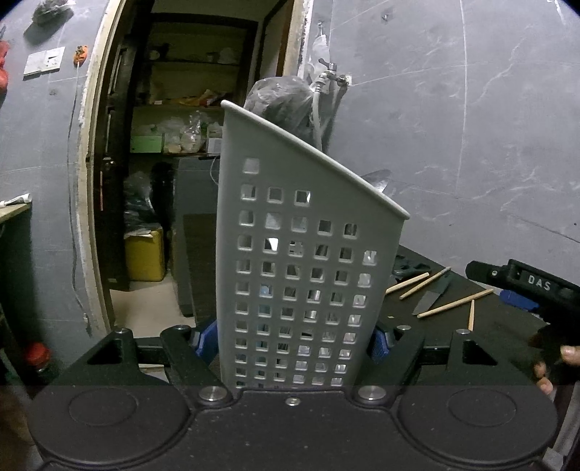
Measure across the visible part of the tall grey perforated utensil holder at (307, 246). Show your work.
Real span ≈ 6.7 cm
Edge pixels: (216, 245), (395, 253)
Span in the image = √((395 − 216)² + (253 − 245)²) = 179 px
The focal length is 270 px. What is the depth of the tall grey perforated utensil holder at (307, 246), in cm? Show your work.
Distance = focal length × real span / span in the image = 270 × 6.7 / 179 = 10.1 cm
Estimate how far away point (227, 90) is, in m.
1.882
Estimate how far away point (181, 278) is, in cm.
137.4
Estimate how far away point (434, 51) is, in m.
0.453
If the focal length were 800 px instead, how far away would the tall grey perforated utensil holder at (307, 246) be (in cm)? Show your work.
Distance = focal length × real span / span in the image = 800 × 6.7 / 179 = 29.9 cm
